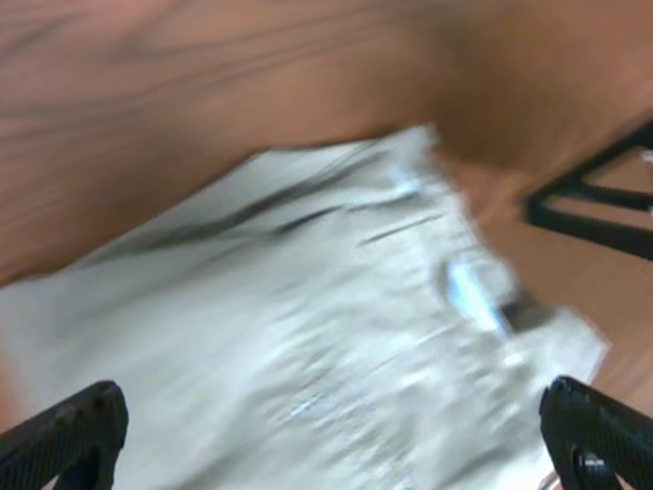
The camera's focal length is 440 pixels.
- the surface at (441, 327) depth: 313 millimetres
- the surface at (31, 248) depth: 266 millimetres
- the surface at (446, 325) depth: 314 millimetres
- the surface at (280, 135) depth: 327 millimetres
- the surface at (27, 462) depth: 66 millimetres
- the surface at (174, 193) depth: 296 millimetres
